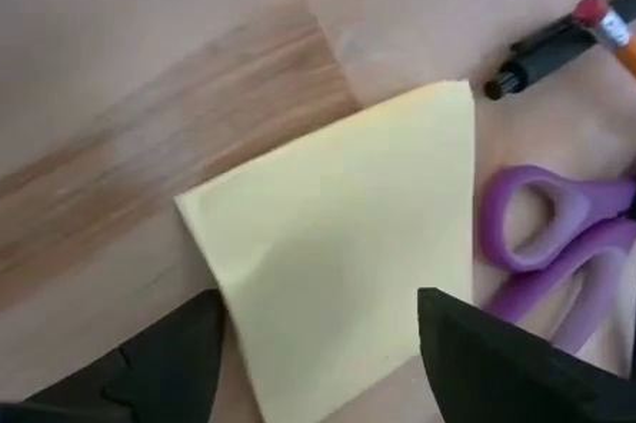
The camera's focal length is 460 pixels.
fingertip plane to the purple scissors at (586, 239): 55 mm
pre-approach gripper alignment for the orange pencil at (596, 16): Right by 83 mm and up by 68 mm
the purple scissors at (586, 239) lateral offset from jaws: Right by 98 mm
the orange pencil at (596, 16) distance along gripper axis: 52 mm
